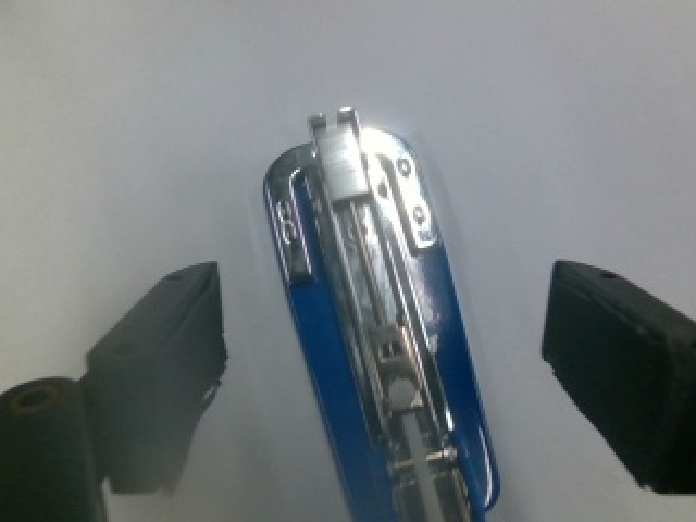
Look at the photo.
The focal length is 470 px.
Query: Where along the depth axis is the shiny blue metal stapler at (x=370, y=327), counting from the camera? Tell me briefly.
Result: Roughly 13.9 cm.
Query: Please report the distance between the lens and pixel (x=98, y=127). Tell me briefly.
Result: Around 18.7 cm.
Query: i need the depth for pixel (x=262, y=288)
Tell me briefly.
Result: Depth: 17.1 cm.
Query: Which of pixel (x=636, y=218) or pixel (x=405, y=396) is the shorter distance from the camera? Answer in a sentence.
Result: Pixel (x=405, y=396) is nearer the lens.
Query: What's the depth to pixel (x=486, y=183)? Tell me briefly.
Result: 17.7 cm from the camera.
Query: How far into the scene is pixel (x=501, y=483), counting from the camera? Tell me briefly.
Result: 15.6 cm.
